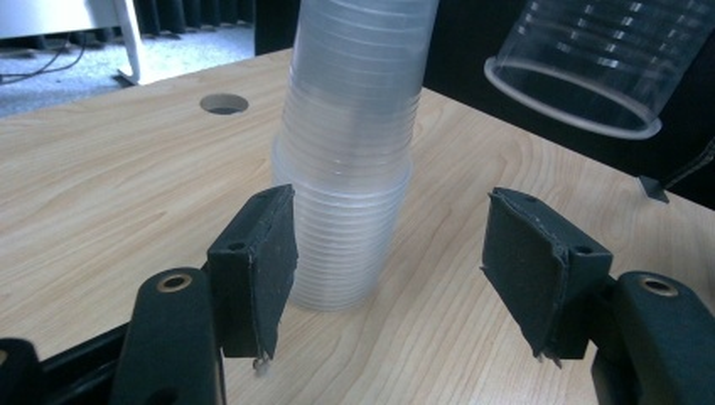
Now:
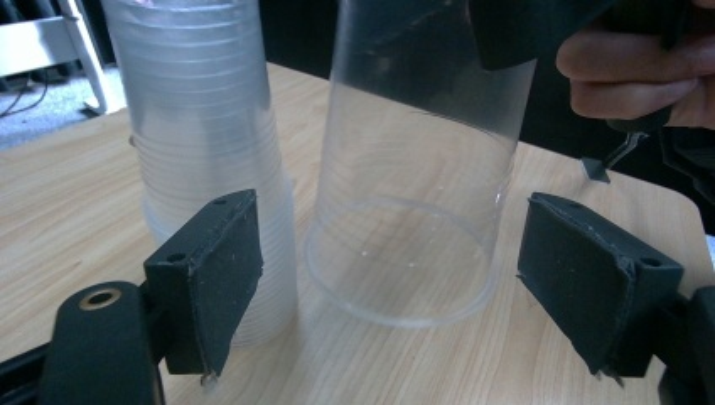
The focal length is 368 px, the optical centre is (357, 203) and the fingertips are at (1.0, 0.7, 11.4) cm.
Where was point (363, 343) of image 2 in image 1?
[443, 323]
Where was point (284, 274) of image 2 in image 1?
[381, 248]
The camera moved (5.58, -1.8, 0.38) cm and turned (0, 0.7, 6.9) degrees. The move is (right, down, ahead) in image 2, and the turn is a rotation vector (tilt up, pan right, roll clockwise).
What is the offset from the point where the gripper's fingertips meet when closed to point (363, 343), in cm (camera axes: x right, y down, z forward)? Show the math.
Same point in image 1: (443, 323)
Lens distortion: small
Corrected for the turn = (443, 323) rotated by (0, -0.7, -6.9) degrees = (452, 312)
Parallax in x = 452 - 363 = 89 px
Pixels from centre = 452 - 357 = 95 px
Depth = (focal length · move right - pixels from centre · move ahead) / parallax = (368 · 5.58 - 95 · 0.38) / 89 = (2053.44 - 36.1) / 89 = 2017.34 / 89 = 22.7 cm
Right of the camera = (x - centre x) · depth / focal length = (363 - 357) · 22.7 / 368 = 0.4 cm
Down from the camera = (y - centre y) · depth / focal length = (343 - 203) · 22.7 / 368 = 8.6 cm
From the fingertips = (right, down, depth) - fingertips = (0.4, 8.6, 22.7) - (1.0, 0.7, 11.4) = (-0.6, 7.9, 11.3) cm
Is that point where the fingertips would close? no
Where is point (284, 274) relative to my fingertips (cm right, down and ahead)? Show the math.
Same point in image 1: (381, 248)
Lens distortion: small
Corrected for the turn = (381, 248) rotated by (0, -0.7, -6.9) degrees = (382, 245)
Parallax in x = 382 - 284 = 98 px
Pixels from centre = 382 - 357 = 25 px
Depth = (focal length · move right - pixels from centre · move ahead) / parallax = (368 · 5.58 - 25 · 0.38) / 98 = (2053.44 - 9.5) / 98 = 2043.94 / 98 = 20.9 cm
Right of the camera = (x - centre x) · depth / focal length = (284 - 357) · 20.9 / 368 = -4.1 cm
Down from the camera = (y - centre y) · depth / focal length = (274 - 203) · 20.9 / 368 = 4.0 cm
From the fingertips = (right, down, depth) - fingertips = (-4.1, 4.0, 20.9) - (1.0, 0.7, 11.4) = (-5.1, 3.3, 9.5) cm
Is that point where the fingertips would close? no
